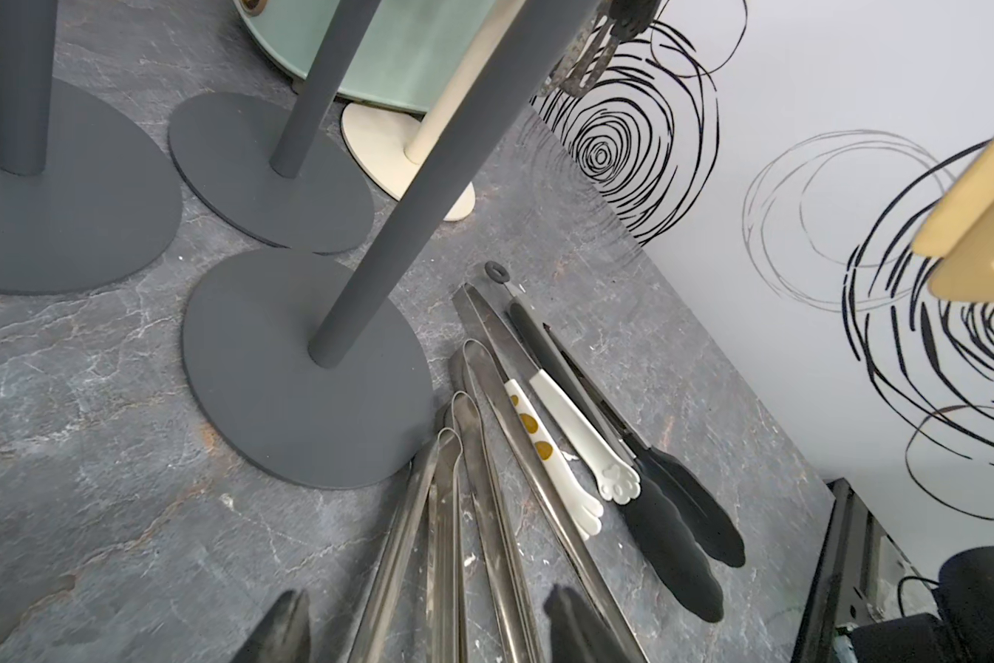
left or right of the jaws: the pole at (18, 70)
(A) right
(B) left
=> (B) left
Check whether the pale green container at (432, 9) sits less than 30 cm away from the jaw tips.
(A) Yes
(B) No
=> (B) No
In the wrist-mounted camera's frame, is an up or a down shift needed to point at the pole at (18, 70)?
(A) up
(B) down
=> (A) up
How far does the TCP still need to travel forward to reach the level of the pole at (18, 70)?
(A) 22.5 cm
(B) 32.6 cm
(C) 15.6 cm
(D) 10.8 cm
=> (C) 15.6 cm
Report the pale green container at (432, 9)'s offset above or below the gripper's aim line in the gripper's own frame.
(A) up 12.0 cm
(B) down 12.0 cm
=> (A) up 12.0 cm
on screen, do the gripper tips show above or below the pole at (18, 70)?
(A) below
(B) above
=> (A) below
